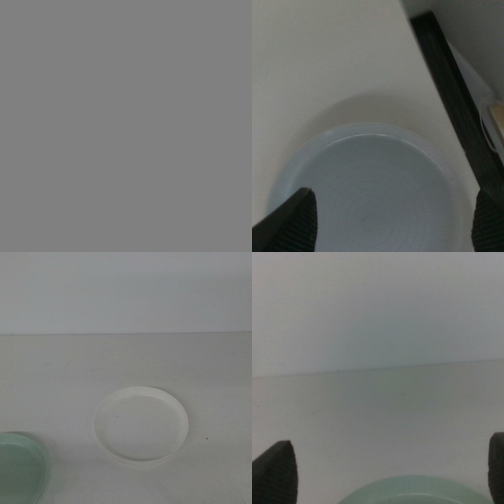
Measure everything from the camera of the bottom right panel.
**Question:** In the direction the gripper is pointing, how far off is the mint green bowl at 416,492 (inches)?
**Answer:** I'd say 7.0 inches.

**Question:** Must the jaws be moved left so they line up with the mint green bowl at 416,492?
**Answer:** no

